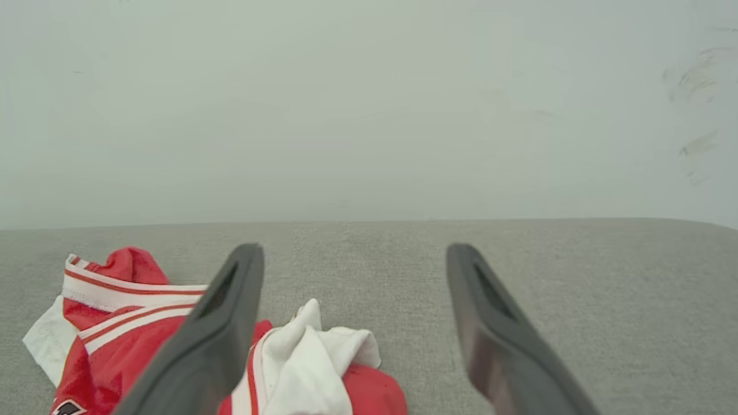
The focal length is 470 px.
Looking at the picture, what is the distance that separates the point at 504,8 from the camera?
57.7 centimetres

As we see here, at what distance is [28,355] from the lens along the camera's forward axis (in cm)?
30.1

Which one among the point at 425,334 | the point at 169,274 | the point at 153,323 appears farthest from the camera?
the point at 169,274

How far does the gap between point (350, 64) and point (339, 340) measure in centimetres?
44.5

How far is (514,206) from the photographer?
0.677m

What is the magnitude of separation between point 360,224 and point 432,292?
6.27 inches

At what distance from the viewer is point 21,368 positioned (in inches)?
11.33

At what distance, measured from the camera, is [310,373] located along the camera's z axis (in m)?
0.217

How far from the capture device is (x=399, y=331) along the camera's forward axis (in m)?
0.310

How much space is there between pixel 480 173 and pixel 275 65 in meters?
0.321

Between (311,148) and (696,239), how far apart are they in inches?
18.41

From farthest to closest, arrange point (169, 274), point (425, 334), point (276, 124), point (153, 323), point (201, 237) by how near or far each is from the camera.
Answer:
point (276, 124)
point (201, 237)
point (169, 274)
point (425, 334)
point (153, 323)

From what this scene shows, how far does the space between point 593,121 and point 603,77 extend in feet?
0.182

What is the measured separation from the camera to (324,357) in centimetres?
22.8

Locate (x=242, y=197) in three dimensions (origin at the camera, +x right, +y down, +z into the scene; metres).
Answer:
(-0.198, -0.016, 0.707)

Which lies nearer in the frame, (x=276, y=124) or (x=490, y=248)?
(x=490, y=248)

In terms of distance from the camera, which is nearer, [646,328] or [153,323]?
[153,323]

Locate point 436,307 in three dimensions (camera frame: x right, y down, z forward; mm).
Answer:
(49, 73, 336)

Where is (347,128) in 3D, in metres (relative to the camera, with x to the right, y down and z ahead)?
(-0.031, -0.111, 0.651)

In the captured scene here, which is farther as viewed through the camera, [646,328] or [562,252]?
[562,252]

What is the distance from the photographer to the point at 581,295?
34.7 cm

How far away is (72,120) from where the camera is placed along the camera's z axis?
68.2 centimetres

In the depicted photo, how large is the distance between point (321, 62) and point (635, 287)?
1.490 ft
